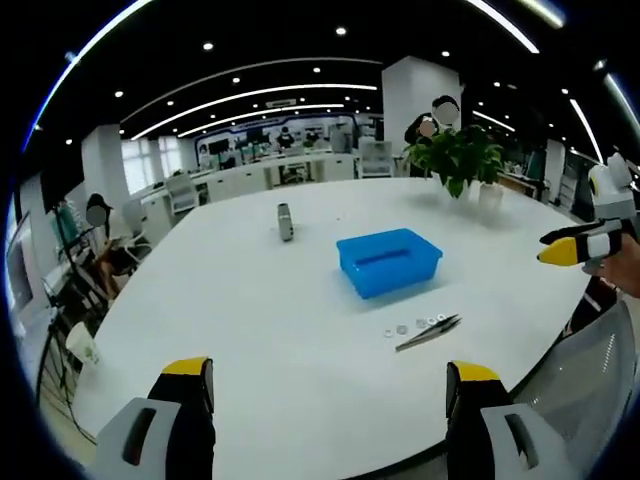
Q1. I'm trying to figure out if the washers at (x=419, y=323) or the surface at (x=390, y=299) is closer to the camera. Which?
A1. the washers at (x=419, y=323)

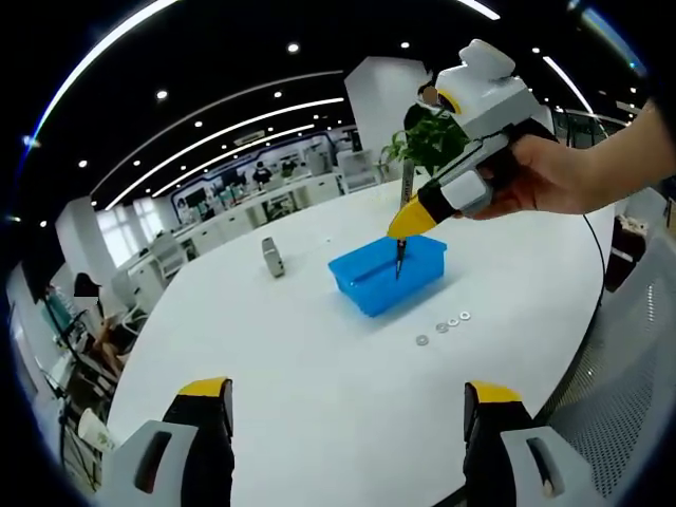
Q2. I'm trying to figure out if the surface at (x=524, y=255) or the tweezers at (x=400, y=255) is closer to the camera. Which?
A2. the tweezers at (x=400, y=255)

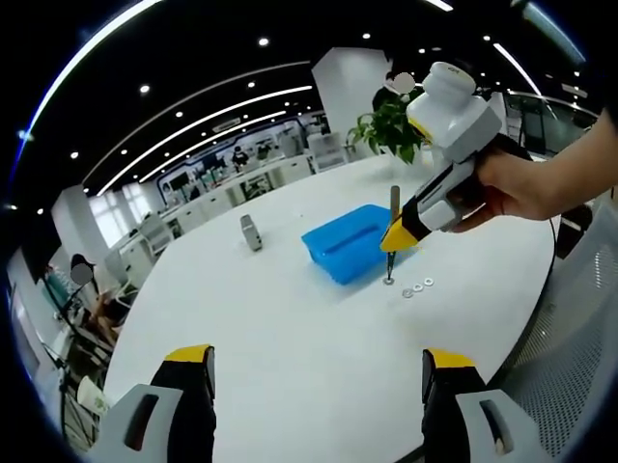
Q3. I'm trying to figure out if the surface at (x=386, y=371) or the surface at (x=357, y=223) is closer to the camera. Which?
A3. the surface at (x=386, y=371)

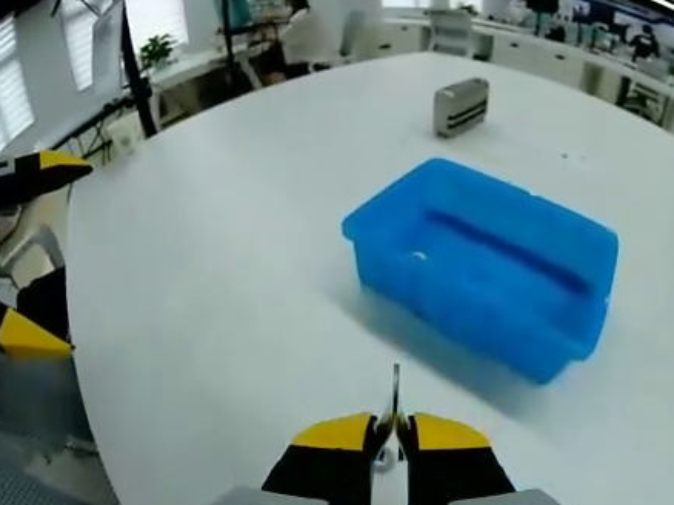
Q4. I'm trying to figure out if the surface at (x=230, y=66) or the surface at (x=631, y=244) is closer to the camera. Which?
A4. the surface at (x=631, y=244)

